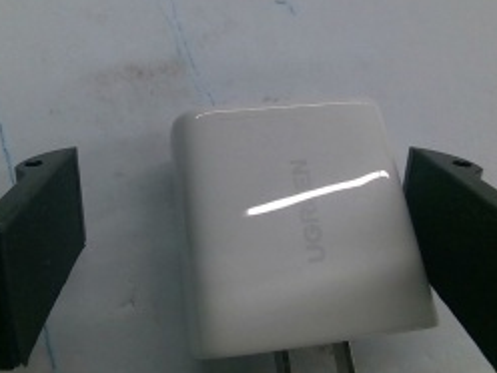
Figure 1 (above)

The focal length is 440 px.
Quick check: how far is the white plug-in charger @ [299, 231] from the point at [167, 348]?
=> Around 43 mm.
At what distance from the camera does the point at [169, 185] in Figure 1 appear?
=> Around 111 mm.
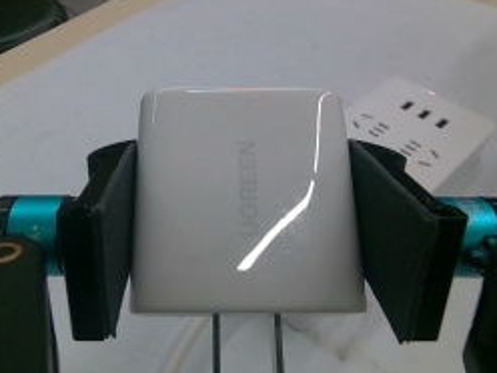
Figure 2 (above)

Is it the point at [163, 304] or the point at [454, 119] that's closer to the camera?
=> The point at [163, 304].
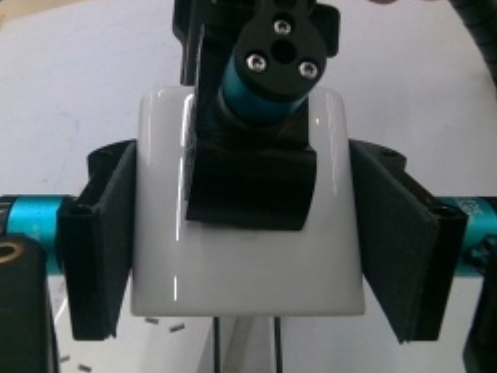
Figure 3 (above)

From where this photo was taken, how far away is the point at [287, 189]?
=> Around 93 mm.
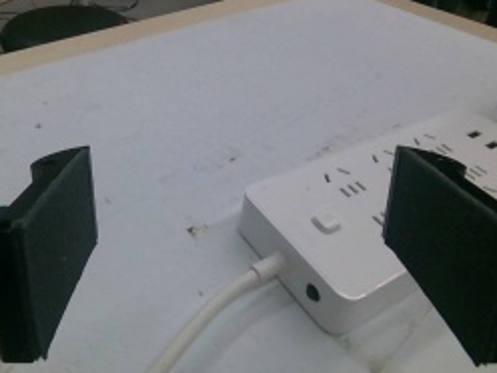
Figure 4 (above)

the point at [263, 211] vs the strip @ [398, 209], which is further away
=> The point at [263, 211].
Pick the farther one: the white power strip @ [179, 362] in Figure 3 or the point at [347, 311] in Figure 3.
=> The white power strip @ [179, 362] in Figure 3.
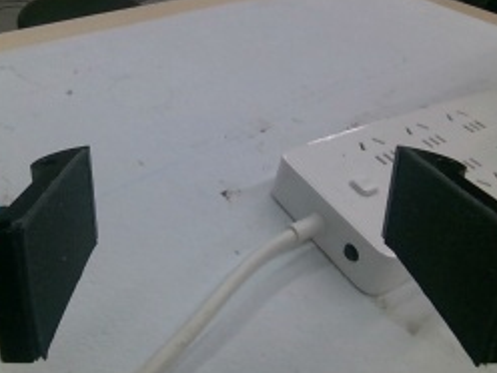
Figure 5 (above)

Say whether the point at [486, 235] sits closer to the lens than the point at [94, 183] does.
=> Yes.
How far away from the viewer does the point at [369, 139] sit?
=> Around 276 mm.
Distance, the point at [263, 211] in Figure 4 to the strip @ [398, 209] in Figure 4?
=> Around 133 mm.
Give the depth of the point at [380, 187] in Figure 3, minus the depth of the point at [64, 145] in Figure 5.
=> -179 mm.
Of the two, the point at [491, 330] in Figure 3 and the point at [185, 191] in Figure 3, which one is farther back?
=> The point at [185, 191] in Figure 3.
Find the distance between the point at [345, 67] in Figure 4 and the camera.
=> Around 468 mm.
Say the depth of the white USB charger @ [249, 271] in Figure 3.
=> Around 96 mm.
